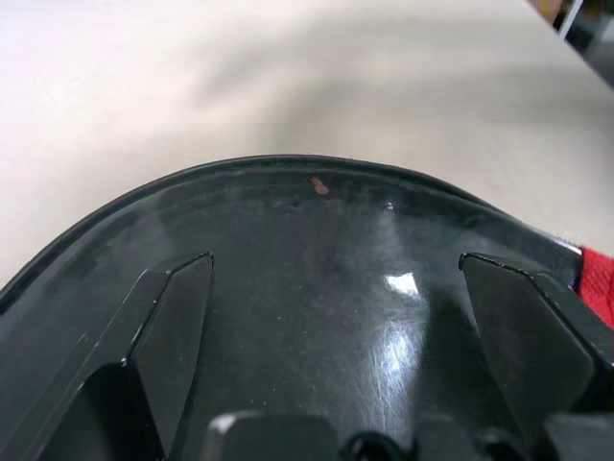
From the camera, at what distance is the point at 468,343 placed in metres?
0.101

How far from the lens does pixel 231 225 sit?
0.425 feet

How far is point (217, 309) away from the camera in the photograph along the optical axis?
11.0 cm

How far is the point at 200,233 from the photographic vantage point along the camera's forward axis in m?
0.128

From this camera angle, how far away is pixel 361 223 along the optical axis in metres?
0.129

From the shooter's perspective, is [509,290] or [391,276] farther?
[391,276]

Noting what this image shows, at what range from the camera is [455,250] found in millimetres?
120

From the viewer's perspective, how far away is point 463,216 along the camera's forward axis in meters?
0.126

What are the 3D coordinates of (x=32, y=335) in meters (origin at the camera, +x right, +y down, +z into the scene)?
(-0.076, 0.029, 0.102)

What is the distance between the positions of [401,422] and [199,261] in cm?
6.4

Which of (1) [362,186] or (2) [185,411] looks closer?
(2) [185,411]

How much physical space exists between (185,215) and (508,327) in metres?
0.103

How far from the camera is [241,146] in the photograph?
0.187 meters

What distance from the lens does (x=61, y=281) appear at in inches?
4.54

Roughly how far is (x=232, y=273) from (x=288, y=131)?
0.102 metres

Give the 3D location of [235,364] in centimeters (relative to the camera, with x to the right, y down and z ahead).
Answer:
(-1.9, 3.5, 9.9)

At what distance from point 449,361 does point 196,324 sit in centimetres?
6.5

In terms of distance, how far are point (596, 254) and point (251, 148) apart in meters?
0.144

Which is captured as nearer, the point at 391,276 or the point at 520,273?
the point at 520,273

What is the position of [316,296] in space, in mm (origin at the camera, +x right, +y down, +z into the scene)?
(2, 19, 112)
